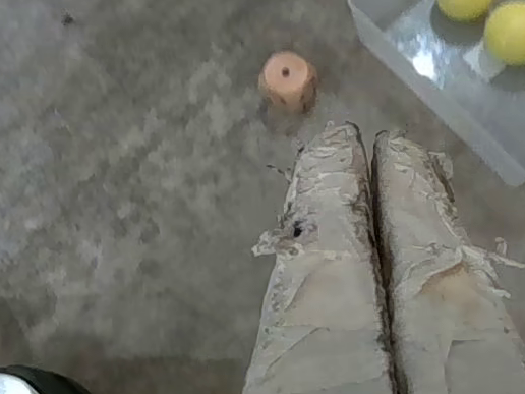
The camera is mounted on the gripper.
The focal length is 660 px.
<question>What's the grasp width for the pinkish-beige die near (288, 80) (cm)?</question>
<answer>~6.3 centimeters.</answer>
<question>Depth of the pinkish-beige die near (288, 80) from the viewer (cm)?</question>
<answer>~69.1 centimeters.</answer>
